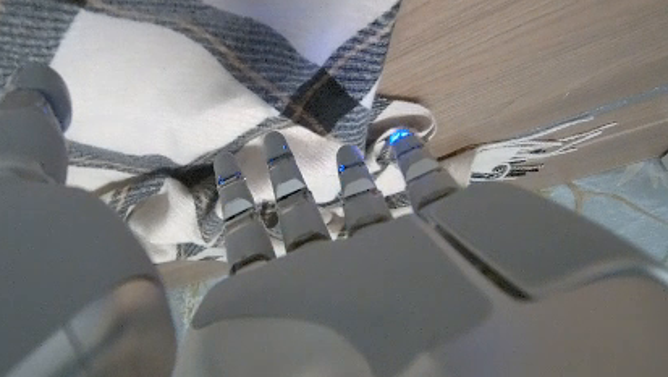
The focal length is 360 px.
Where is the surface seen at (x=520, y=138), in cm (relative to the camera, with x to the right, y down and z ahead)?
(19.7, -5.2, 43.2)

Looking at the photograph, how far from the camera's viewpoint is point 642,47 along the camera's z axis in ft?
1.034

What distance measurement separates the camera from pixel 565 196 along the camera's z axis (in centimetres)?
65.4

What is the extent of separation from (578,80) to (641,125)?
0.203 metres

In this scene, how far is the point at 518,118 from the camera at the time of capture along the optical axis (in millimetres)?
388

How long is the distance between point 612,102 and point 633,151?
0.706 feet

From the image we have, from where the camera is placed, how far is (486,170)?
1.613ft

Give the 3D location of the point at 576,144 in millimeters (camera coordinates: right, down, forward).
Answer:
(290, -52, 499)

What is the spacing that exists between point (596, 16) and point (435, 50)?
10.4cm

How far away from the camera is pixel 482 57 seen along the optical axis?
274 millimetres

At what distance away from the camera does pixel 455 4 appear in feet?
0.711

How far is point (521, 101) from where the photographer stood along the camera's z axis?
0.352 metres

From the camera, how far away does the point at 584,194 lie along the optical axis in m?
0.646

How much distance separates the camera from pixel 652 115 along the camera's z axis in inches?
18.08

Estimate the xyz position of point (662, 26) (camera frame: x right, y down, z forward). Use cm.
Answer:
(22.9, -10.8, 29.5)
